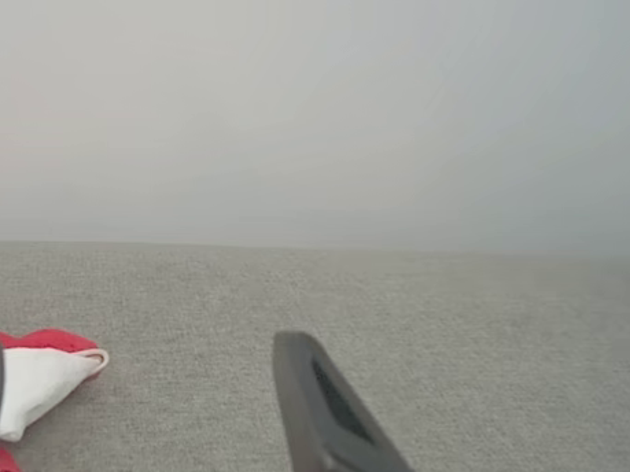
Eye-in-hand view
closer to viewer the point at [65, 378] vs the point at [604, 203] = the point at [65, 378]
farther object (the point at [369, 8] | the point at [579, 165]) = the point at [579, 165]
camera range to the point at [595, 177] = 0.641 m
true distance the point at [65, 378] to the point at [595, 177] = 0.548 m
estimated depth of the point at [416, 432] = 0.249 m
depth to the point at [374, 19] = 0.499 m
the point at [604, 203]–the point at [374, 19] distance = 0.290 m
